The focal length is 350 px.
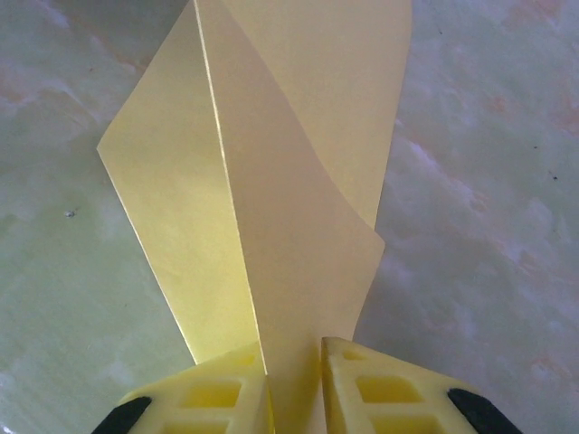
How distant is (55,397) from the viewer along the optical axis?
0.090 m

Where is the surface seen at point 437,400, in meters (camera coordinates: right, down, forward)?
(0.025, 0.032, 0.061)

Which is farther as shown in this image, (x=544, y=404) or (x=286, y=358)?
(x=544, y=404)

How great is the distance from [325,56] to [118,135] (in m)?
0.086

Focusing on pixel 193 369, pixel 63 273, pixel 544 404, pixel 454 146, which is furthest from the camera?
pixel 454 146

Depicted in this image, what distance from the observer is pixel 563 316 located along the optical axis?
0.453ft

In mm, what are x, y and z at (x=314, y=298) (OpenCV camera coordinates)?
(6, 21, 92)

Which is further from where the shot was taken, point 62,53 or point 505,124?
point 505,124

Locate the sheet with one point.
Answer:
[272,181]

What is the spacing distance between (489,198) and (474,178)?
11mm

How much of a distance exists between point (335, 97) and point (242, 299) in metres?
0.085

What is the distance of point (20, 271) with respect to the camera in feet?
0.319

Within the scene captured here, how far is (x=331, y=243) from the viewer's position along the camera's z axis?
0.367ft

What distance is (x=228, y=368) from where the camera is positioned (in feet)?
0.245

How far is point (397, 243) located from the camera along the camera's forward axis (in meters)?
0.130

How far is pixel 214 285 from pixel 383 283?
0.058 meters

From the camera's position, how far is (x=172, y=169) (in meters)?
0.118

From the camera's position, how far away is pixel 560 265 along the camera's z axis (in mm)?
147
